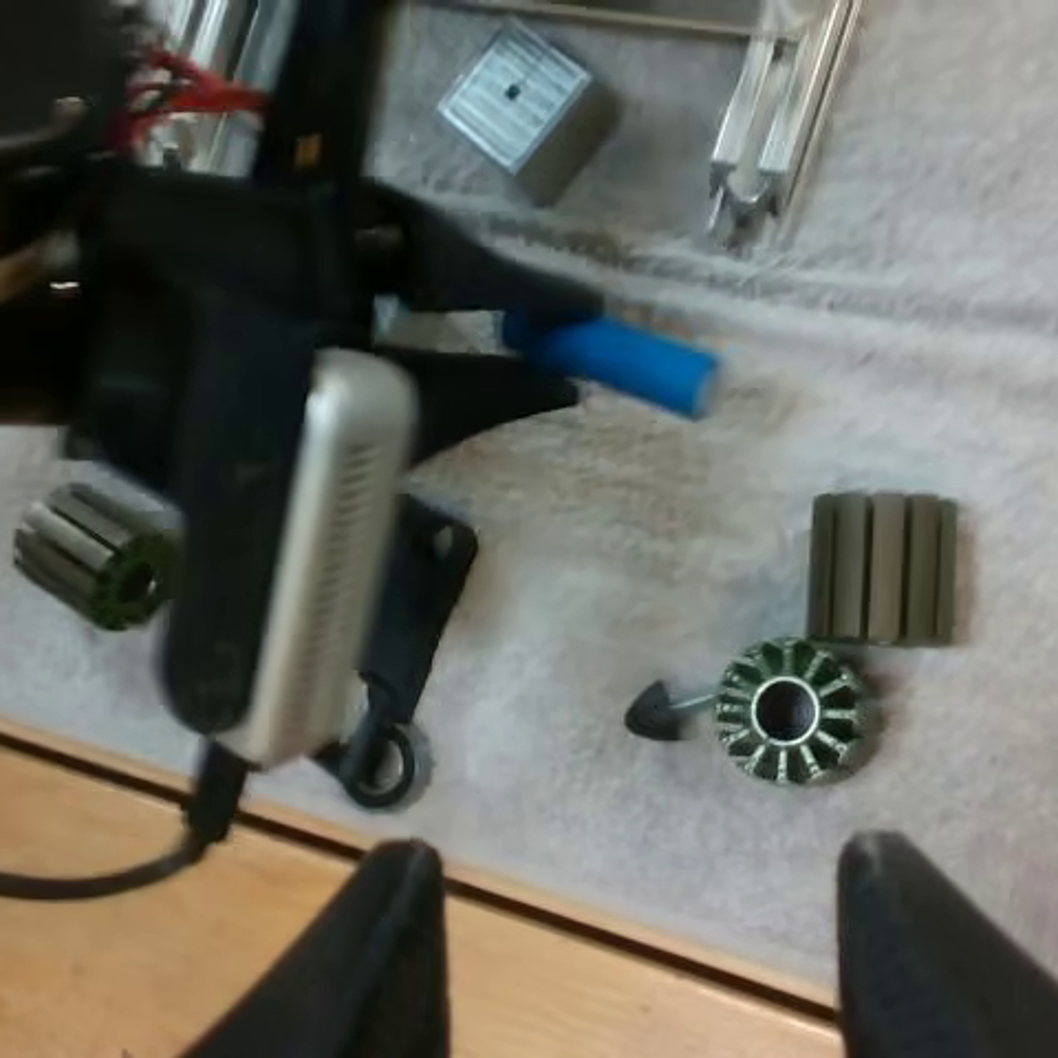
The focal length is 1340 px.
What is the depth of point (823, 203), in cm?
42.1
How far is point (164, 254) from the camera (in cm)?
26.5
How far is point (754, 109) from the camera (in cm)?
41.1
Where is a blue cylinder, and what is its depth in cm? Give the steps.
Pixel: (622, 364)
Opposite edges: (501, 318), (712, 389)
Size in the image = sqrt((712 - 501)**2 + (389 - 318)**2) = 223 px
True size ~ 6.2 cm
Distance = focal length * true size / size in the image = 1340 * 6.2 / 223 = 37.3 cm
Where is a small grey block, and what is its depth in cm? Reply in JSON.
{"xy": [525, 100], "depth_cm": 43.2}
